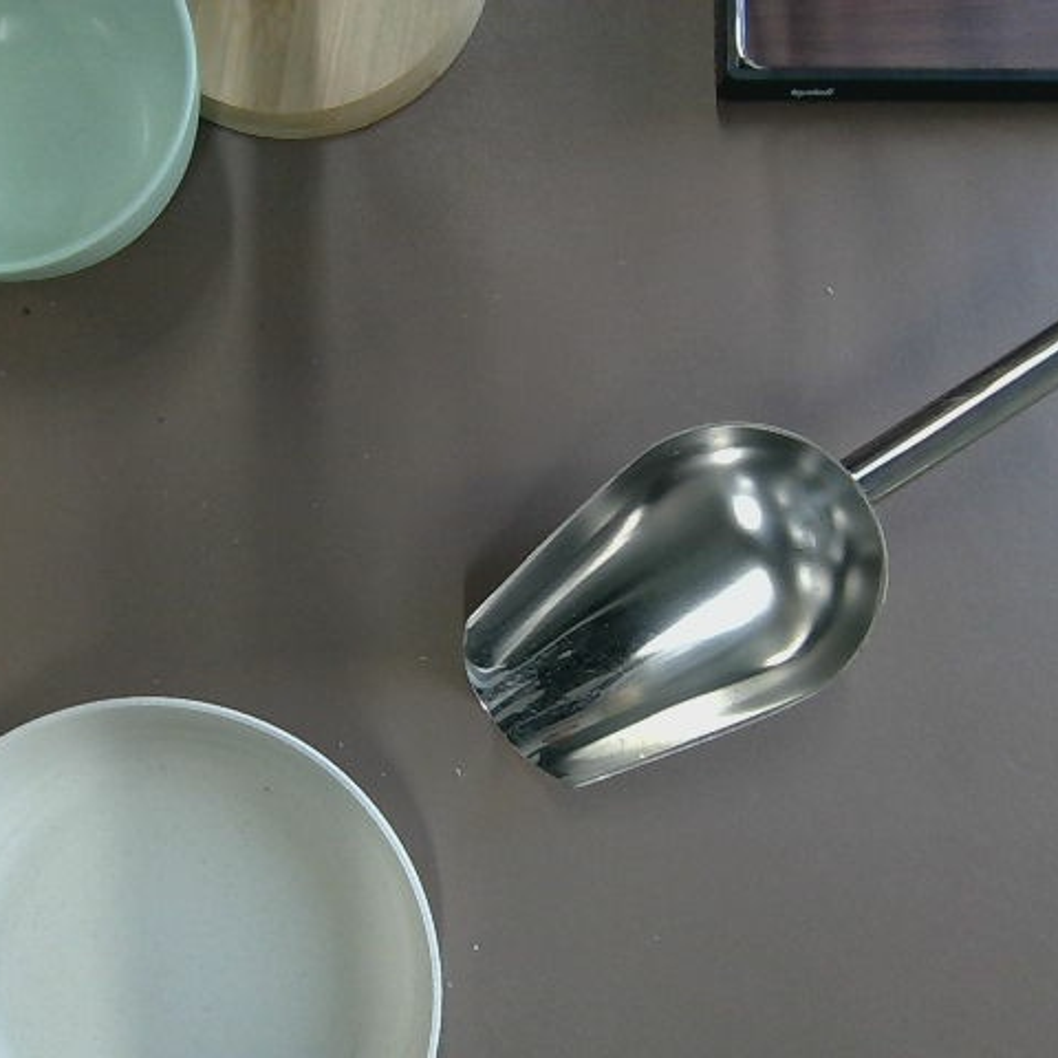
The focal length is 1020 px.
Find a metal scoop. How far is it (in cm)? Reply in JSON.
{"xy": [710, 585], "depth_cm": 35.5}
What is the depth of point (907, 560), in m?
0.38
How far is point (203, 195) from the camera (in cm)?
38.6
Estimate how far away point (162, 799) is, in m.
0.37
